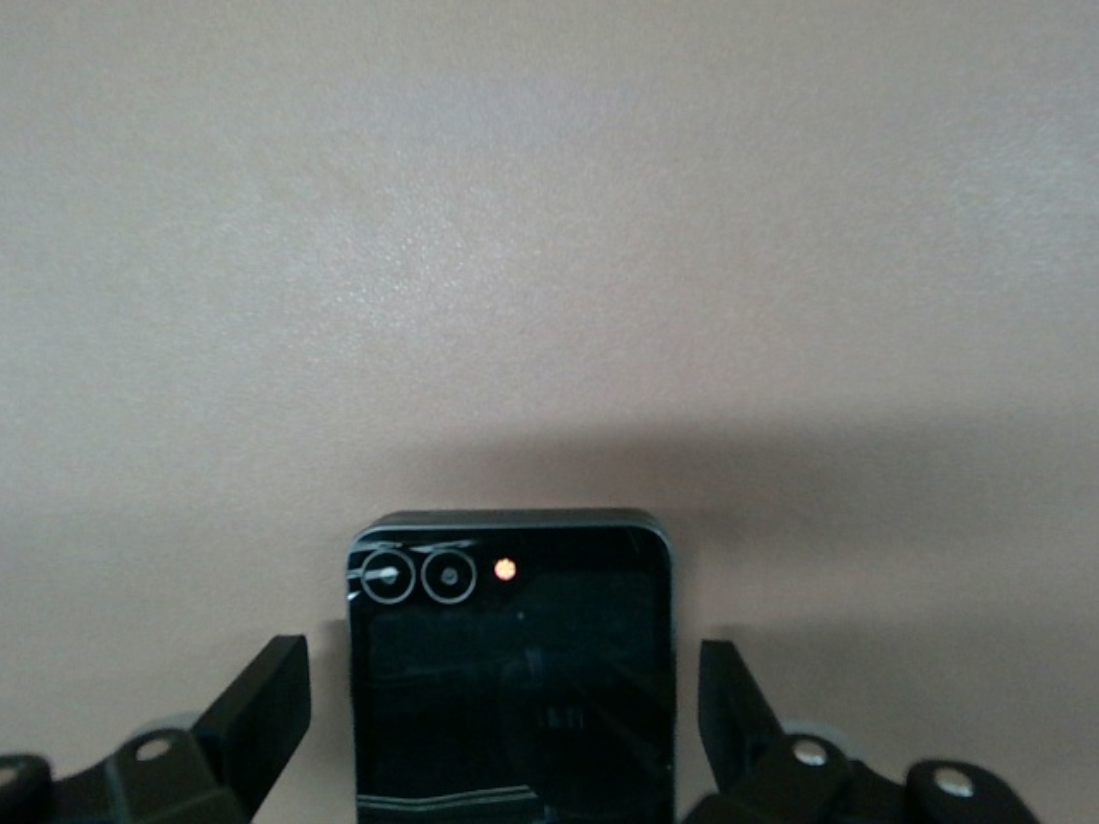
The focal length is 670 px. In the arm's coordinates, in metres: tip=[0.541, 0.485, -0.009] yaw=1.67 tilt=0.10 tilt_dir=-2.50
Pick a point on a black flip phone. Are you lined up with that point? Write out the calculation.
Black flip phone: at (512, 651)
Going straight down, the gripper lands at: (510, 656)
Offset right in the image ≈ 0.004 m
Offset up in the image ≈ 0.011 m
Image right, in the arm's axes = (cos(yaw), sin(yaw)) = (cos(1.67), sin(1.67)) = (-0.099, 0.995)
Image up, in the arm's axes = (-sin(yaw), cos(yaw)) = (-0.995, -0.099)
Move = offset right × image right + offset up × image up = 0.004 × (-0.099, 0.995) + 0.011 × (-0.995, -0.099) = (-0.011, 0.003) m
Goal = tip + move = (0.541, 0.485) + (-0.011, 0.003) = (0.530, 0.488) m
Length of the move = √((-0.011)² + 0.003²) = 0.011 m
Lined up (within 0.02 m)? 0.011 < 0.02, so yes
